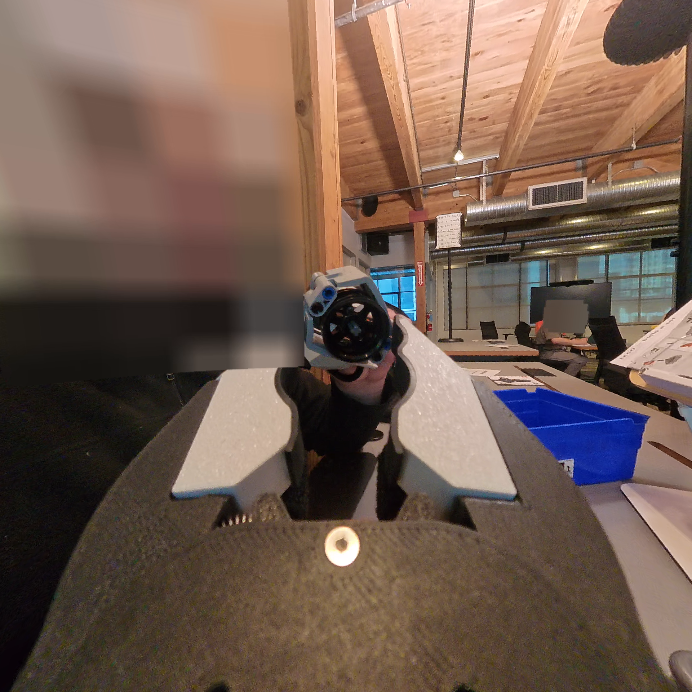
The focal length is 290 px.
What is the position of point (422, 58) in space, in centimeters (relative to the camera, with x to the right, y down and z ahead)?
(69.7, -262.3, 265.3)

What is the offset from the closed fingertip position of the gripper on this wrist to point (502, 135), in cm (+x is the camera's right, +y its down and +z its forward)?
(202.1, -270.0, 359.5)

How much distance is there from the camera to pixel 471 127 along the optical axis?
3.575 metres

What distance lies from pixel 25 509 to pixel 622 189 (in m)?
5.772

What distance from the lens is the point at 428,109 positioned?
325.5 cm

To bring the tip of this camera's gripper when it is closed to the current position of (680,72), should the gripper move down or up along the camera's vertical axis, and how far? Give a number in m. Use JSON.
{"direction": "up", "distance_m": 2.479}

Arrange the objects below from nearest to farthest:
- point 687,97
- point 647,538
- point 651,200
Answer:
point 647,538, point 687,97, point 651,200

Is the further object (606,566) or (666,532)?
(666,532)

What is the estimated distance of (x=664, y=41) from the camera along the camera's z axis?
931 mm

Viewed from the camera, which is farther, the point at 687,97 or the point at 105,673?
the point at 687,97

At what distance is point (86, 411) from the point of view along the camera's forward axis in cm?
23.9

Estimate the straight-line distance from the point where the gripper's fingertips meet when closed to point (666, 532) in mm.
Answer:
472

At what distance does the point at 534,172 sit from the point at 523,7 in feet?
9.186

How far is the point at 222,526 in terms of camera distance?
0.058 metres

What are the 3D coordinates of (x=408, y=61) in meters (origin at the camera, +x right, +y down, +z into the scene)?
(0.579, -2.622, 2.675)

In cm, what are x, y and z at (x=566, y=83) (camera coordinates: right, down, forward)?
(229.5, -273.3, 301.8)

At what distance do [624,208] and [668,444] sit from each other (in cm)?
589.7

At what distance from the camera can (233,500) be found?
0.202 ft

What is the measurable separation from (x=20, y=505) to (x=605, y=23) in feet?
14.170

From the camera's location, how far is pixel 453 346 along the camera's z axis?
7.660ft

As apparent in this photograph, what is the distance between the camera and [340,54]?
2560 millimetres

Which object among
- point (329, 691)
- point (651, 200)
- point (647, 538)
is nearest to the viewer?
point (329, 691)

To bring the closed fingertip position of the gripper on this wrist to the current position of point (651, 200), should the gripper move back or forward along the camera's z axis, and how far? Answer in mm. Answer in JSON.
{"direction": "forward", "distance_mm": 3758}

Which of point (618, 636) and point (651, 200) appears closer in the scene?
point (618, 636)

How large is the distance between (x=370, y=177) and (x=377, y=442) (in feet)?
16.070

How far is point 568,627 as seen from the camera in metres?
0.041

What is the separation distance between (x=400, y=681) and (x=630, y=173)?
6331mm
